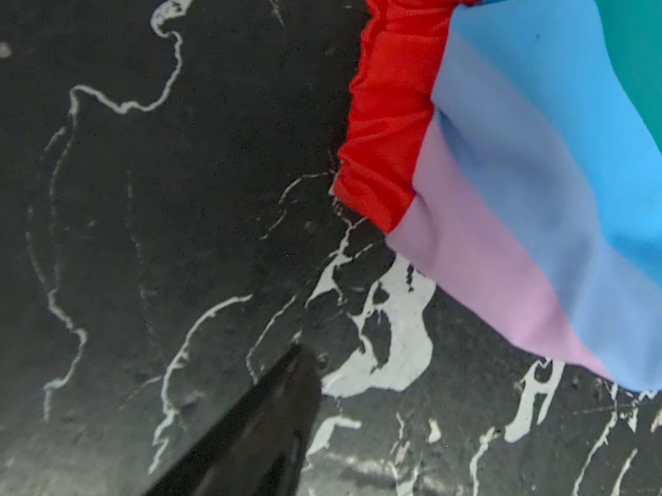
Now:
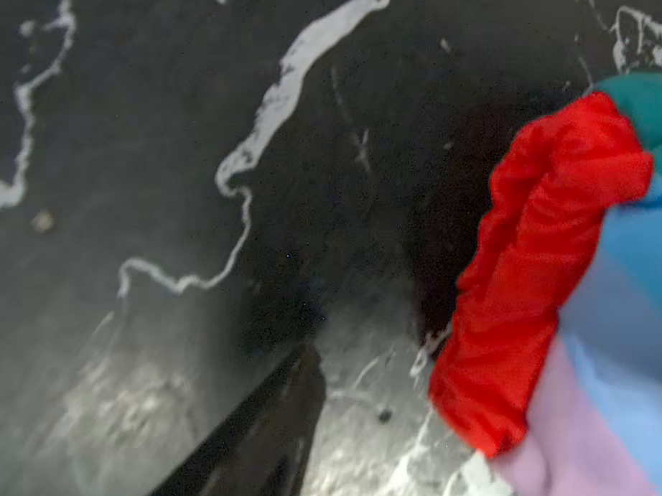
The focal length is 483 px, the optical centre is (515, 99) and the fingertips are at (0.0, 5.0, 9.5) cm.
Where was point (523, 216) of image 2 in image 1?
[389, 5]
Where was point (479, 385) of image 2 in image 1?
[370, 156]
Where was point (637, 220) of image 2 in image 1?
[480, 10]
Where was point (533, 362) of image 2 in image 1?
[413, 136]
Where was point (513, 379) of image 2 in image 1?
[398, 150]
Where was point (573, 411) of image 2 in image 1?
[451, 180]
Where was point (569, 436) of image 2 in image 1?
[449, 199]
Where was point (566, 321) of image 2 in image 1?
[437, 103]
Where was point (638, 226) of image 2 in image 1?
[482, 15]
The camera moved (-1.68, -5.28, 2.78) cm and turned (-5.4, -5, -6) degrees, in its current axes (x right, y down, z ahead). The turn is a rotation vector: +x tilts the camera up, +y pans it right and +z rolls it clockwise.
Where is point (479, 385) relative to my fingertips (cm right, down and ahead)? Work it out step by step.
Same point in image 1: (370, 156)
Lens distortion: small
Corrected for the turn = (370, 156) rotated by (5.4, 5, 6) degrees = (413, 97)
Disparity in y = 97 − 385 = -288 px
Pixels from centre = 97 − 99 = -2 px
Depth = (focal length × move down − pixels from centre × move ahead) ÷ disparity = (483 × (-5.28) − (-2) × 2.78) ÷ (-288) = (-2550.24 − (-5.56)) ÷ (-288) = -2544.68 ÷ (-288) = 8.8 cm
Right of the camera ≈ -0.7 cm
Down from the camera ≈ 4.9 cm
From the fingertips = (right, down, depth) − fingertips = (-0.7, 4.9, 8.8) − (0.0, 5.0, 9.5) = (-0.7, -0.1, -0.7) cm
Between the fingers? yes
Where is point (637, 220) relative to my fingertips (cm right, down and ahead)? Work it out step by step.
Same point in image 1: (480, 10)
Lens distortion: small
Corrected for the turn = (480, 10) rotated by (5.4, 5, 6) degrees = (534, -39)
Disparity in y = -39 − 220 = -259 px
Pixels from centre = -39 − 99 = -138 px
Depth = (focal length × move down − pixels from centre × move ahead) ÷ disparity = (483 × (-5.28) − (-138) × 2.78) ÷ (-259) = (-2550.24 − (-383.64)) ÷ (-259) = -2166.6 ÷ (-259) = 8.4 cm
Right of the camera = (x − centre x) × depth ÷ focal length = (637 − 515) × 8.4 ÷ 483 = 2.1 cm
Down from the camera = (y − centre y) × depth ÷ focal length = (220 − 99) × 8.4 ÷ 483 = 2.1 cm
From the fingertips = (right, down, depth) − fingertips = (2.1, 2.1, 8.4) − (0.0, 5.0, 9.5) = (2.1, -2.9, -1.1) cm
Between the fingers? no
